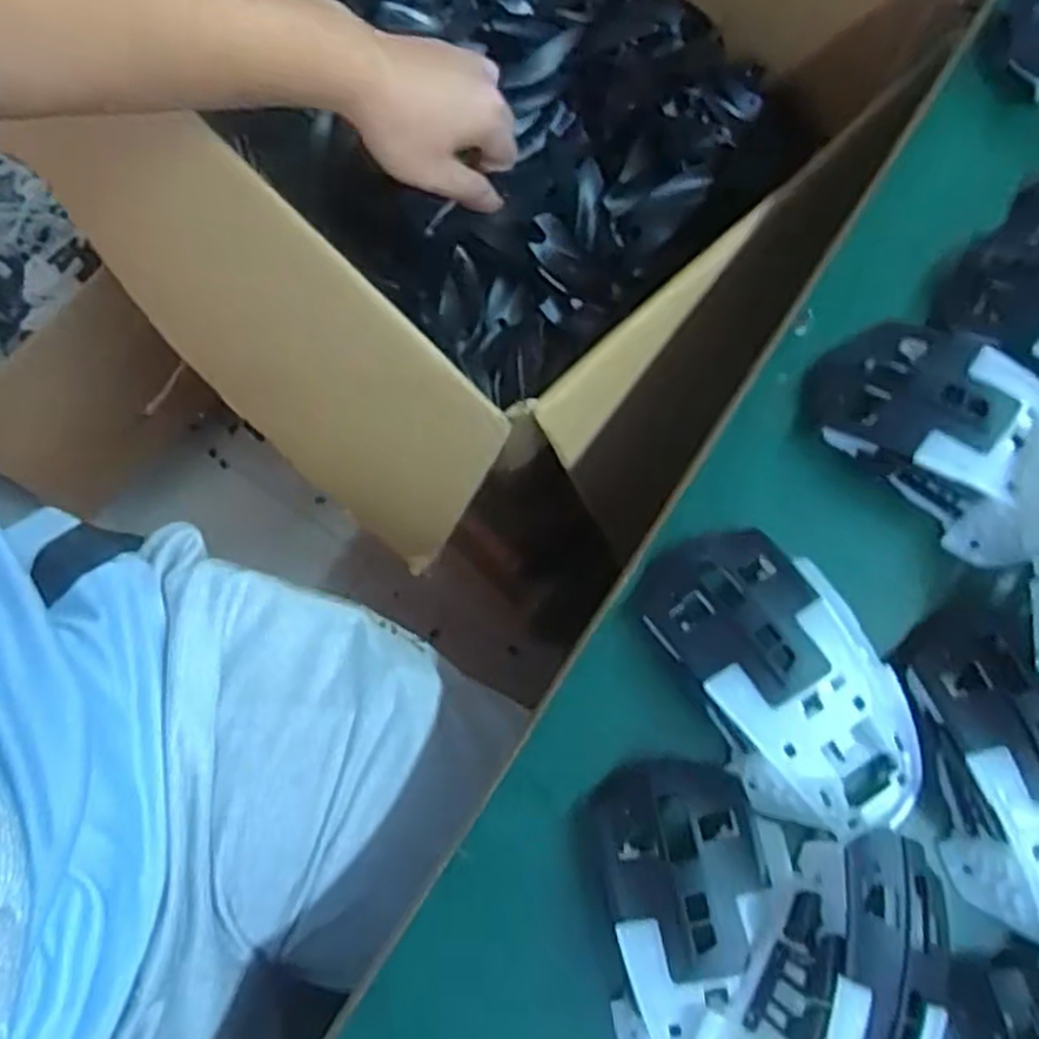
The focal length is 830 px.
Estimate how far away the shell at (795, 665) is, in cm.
29.6
